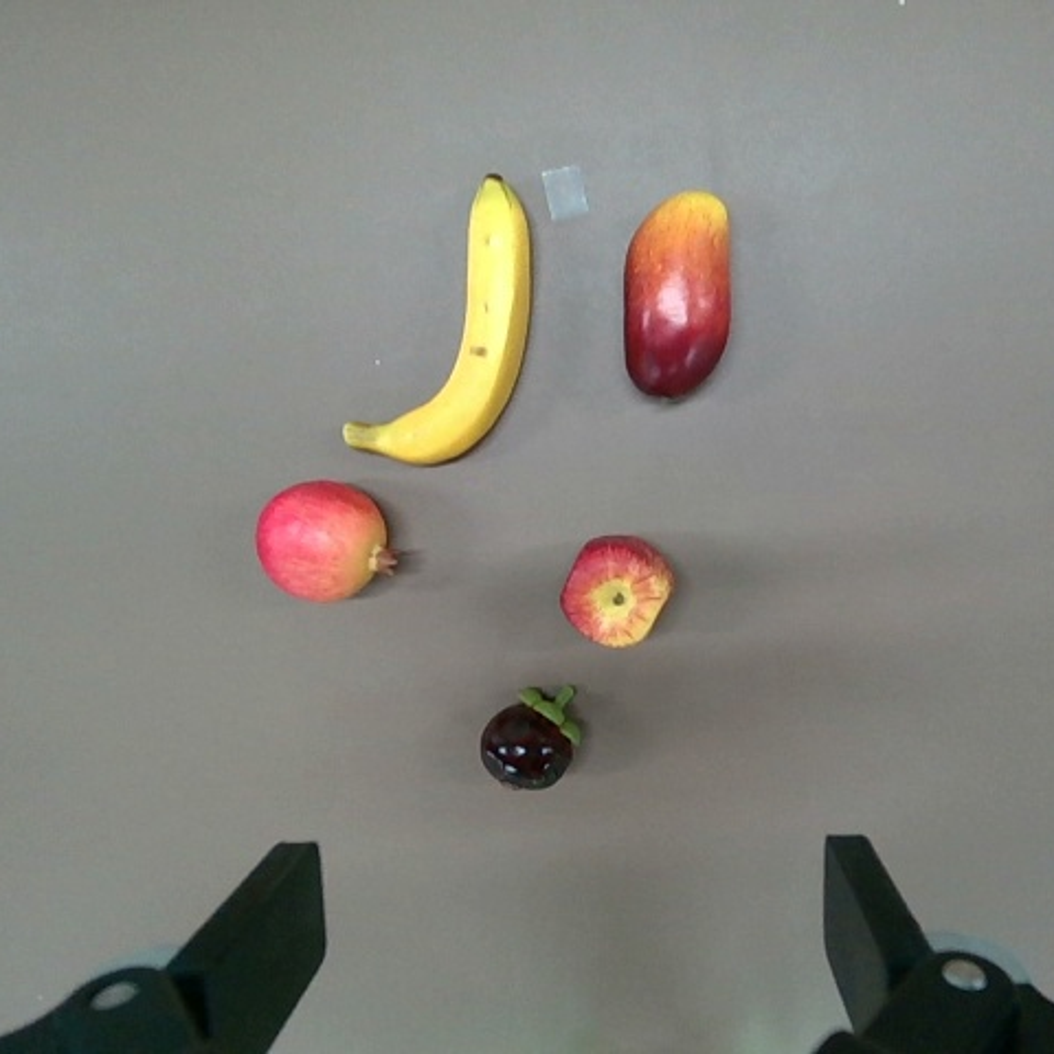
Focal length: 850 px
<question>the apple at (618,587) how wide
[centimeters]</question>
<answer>6.0 centimeters</answer>
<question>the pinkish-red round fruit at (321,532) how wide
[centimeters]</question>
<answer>7.7 centimeters</answer>
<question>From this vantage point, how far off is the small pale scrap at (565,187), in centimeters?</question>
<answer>53.1 centimeters</answer>
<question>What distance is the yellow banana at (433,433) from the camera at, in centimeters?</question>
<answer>52.9 centimeters</answer>
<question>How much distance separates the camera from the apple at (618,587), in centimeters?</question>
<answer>51.8 centimeters</answer>
